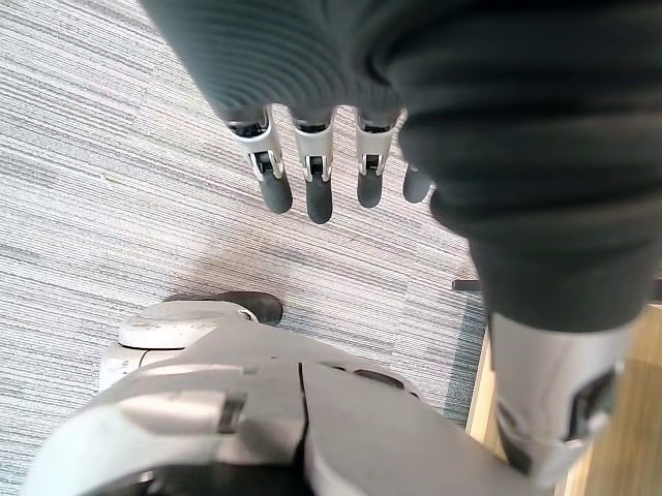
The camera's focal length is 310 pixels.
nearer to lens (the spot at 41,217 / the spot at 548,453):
spot at 548,453
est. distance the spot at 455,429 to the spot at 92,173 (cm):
61
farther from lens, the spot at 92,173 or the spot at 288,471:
spot at 92,173
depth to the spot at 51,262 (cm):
47
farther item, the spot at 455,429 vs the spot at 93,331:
spot at 93,331
